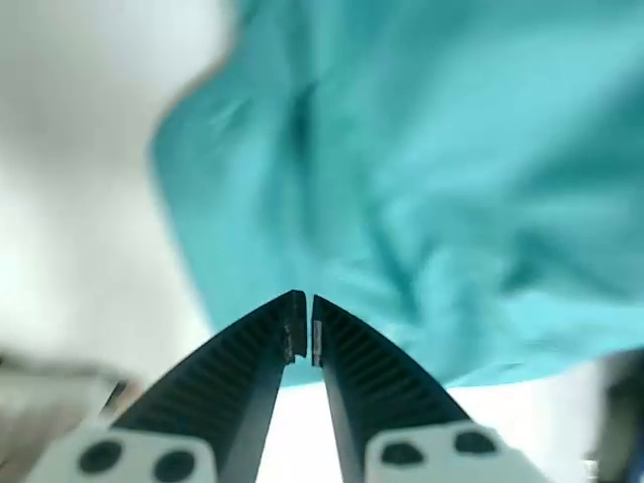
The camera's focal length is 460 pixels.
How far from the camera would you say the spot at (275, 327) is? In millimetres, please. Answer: around 116 mm
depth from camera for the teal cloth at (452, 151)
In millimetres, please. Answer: around 152 mm
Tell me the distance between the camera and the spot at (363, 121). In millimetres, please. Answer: around 150 mm
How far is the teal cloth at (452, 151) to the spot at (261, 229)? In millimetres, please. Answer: around 73 mm
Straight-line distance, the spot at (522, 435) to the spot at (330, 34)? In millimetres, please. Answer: around 193 mm
